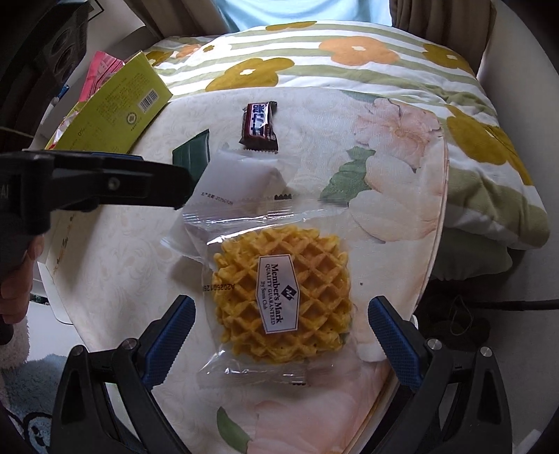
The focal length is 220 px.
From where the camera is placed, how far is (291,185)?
16.9 centimetres

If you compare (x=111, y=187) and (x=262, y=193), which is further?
(x=262, y=193)

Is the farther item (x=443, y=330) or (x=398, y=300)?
(x=443, y=330)

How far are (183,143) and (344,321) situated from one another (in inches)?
9.97

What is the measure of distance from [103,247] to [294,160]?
0.263m

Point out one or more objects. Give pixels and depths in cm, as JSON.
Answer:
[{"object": "bar", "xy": [259, 122], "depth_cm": 18.1}, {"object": "yellow-green snack box", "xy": [119, 112], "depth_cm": 20.6}, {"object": "flowered quilt", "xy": [314, 59], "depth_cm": 49.4}, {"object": "green packet", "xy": [192, 155], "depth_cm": 20.5}, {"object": "white packet", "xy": [238, 182], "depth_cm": 14.7}]

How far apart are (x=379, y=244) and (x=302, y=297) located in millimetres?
70

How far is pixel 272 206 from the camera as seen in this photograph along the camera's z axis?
6.31 inches

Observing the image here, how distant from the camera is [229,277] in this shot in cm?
11.5

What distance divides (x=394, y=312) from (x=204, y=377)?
14.9 cm

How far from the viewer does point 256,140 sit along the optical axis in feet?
0.591

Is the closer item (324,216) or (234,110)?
(324,216)

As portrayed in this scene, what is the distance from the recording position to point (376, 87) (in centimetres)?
40.9

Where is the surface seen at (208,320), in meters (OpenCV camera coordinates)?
(-0.057, 0.065, 0.155)

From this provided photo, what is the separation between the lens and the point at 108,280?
0.196m

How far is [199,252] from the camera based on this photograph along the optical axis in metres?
0.140

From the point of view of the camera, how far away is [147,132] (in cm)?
26.3

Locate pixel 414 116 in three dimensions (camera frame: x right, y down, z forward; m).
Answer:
(0.136, -0.123, 0.159)
